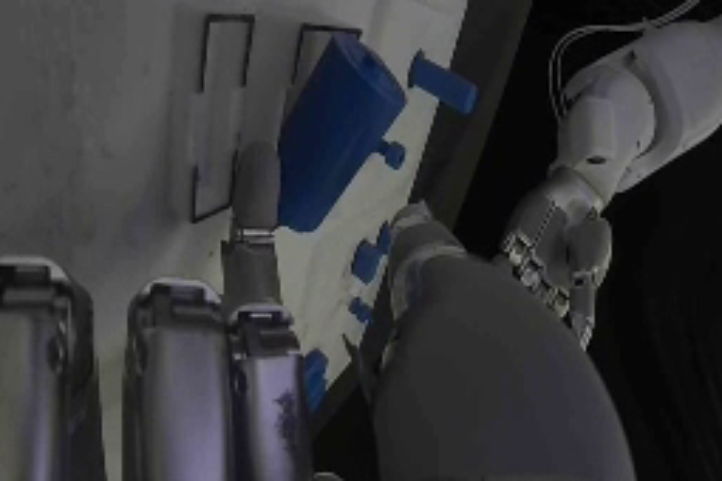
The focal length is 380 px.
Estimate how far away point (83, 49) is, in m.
0.080
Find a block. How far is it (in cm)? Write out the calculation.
Position in the image: (335, 128)
Opposite edges: (288, 114), (367, 159)
Size in pixels = √((367 − 288)² + (159 − 114)²) = 91 px
Physical size ≈ 3.3 cm
Distance from the camera = focal length × physical size ÷ size in pixels = 380 × 3.3 ÷ 91 = 13.8 cm
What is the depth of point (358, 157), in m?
0.142
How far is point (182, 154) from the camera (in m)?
0.120
